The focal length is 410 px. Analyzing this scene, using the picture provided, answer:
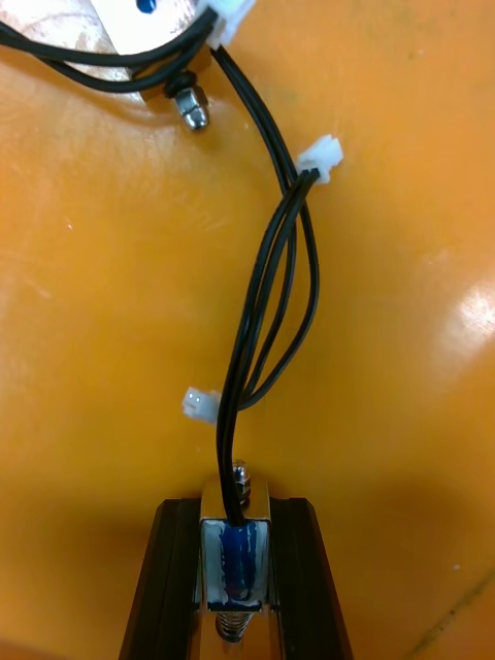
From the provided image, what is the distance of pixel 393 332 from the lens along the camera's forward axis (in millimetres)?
91

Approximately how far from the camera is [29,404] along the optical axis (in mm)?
91

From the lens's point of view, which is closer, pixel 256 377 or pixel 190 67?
pixel 190 67

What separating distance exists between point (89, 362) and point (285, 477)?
5.6 centimetres

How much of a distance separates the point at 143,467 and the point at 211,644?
0.219 feet

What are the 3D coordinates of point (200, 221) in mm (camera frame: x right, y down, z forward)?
(-7, -19, 80)

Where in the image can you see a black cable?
[260, 299]

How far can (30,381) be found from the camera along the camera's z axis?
89 millimetres

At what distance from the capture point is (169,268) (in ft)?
0.271

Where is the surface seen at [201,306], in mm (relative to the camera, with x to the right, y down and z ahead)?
(-8, -3, 86)

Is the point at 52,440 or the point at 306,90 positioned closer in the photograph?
the point at 306,90

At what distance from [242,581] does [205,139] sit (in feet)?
0.302

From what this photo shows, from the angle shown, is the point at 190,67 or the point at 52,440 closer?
the point at 190,67

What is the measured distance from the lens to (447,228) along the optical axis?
3.31 inches

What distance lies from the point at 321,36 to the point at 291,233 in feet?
0.114

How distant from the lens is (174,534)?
8.6 centimetres

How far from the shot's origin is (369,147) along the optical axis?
0.256 feet

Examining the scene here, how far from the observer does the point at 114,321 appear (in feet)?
0.281
